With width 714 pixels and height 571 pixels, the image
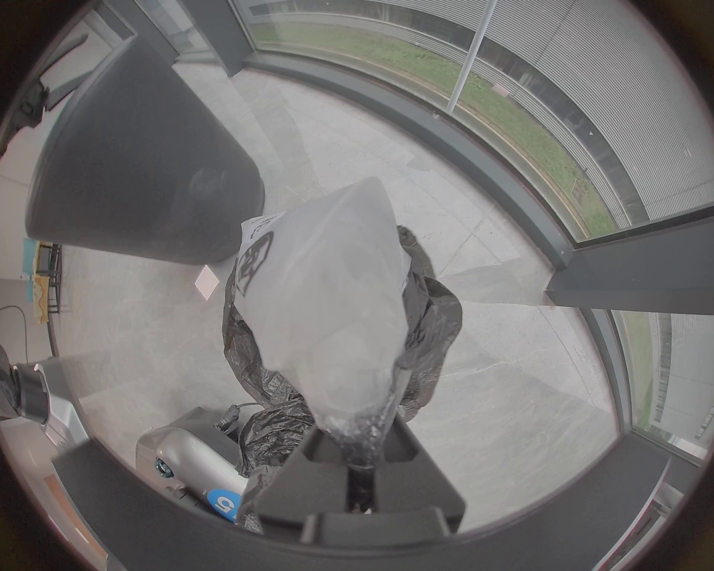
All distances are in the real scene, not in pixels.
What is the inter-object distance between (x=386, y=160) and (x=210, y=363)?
0.699 metres

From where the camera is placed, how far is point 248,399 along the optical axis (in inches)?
16.63

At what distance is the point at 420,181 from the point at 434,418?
571 mm

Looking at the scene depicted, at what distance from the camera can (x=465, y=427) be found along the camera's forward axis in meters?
0.387

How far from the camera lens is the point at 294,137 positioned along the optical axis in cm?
42.9

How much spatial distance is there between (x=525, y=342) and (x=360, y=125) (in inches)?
27.76

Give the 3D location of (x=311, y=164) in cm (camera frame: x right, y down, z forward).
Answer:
(-11.1, -30.4, 42.4)

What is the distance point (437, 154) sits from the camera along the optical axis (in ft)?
1.316

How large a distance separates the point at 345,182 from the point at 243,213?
24.1cm

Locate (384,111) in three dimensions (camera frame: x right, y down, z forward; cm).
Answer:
(7.6, -45.5, 39.1)

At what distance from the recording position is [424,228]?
15.83 inches

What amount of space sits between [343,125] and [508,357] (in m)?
0.732

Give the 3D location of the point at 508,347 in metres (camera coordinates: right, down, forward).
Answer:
(0.375, 0.148, 0.382)

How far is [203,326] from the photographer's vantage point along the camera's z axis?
0.434 meters

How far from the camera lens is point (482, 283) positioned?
39.0 centimetres

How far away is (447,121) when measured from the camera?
35.9 cm

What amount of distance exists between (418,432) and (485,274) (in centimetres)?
41.6

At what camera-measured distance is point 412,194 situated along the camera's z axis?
0.405 meters
